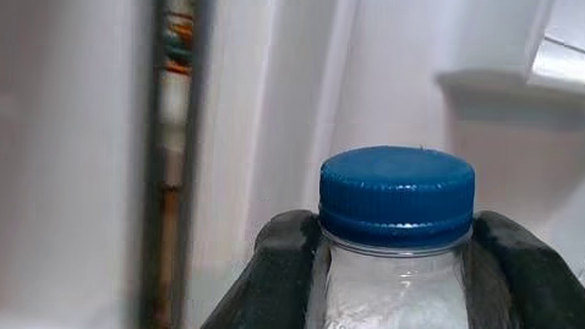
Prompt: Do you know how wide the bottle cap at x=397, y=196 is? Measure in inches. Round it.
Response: 1 in

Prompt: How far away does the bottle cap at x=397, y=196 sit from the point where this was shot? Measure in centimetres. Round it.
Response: 8 cm

